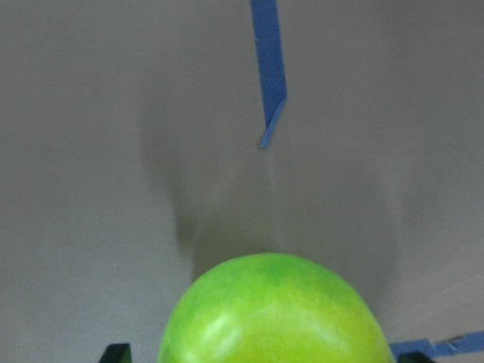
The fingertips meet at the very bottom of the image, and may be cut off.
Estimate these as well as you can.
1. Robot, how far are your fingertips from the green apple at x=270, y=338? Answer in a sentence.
The gap from the gripper tips to the green apple at x=270, y=338 is around 2.3 cm.
